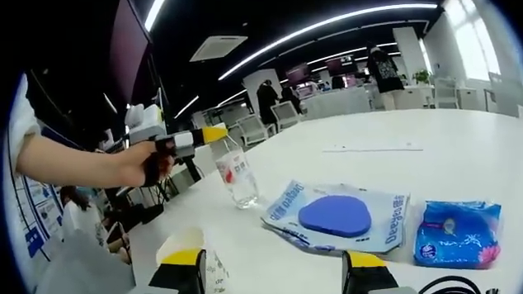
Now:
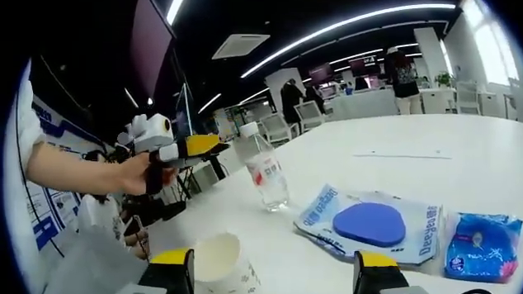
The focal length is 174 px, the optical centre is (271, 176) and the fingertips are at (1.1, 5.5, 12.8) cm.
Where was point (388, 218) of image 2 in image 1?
[354, 209]
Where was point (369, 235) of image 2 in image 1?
[333, 227]
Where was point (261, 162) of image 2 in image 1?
[230, 160]
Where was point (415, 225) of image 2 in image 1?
[381, 215]
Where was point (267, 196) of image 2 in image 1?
[237, 194]
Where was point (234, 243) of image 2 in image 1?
[199, 236]
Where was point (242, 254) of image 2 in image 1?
[207, 246]
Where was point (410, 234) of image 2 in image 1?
[376, 223]
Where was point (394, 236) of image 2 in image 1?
[359, 226]
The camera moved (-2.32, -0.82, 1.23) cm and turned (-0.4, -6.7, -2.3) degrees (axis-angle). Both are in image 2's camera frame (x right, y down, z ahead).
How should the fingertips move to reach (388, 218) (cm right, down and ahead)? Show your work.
In image 1: (354, 209)
Lens distortion: too large to triangulate
Estimated depth ≈ 19.5 cm
Right of the camera ≈ 16.1 cm
Down from the camera ≈ 5.8 cm
From the fingertips = (right, down, depth) − fingertips = (16.1, 5.8, 19.5) − (1.1, 5.5, 12.8) = (15.0, 0.3, 6.7) cm
Between the fingers? no
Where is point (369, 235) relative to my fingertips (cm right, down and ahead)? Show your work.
In image 1: (333, 227)
Lens distortion: too large to triangulate
Estimated depth ≈ 18.8 cm
Right of the camera ≈ 12.4 cm
Down from the camera ≈ 7.6 cm
From the fingertips = (right, down, depth) − fingertips = (12.4, 7.6, 18.8) − (1.1, 5.5, 12.8) = (11.3, 2.1, 6.0) cm
Between the fingers? no
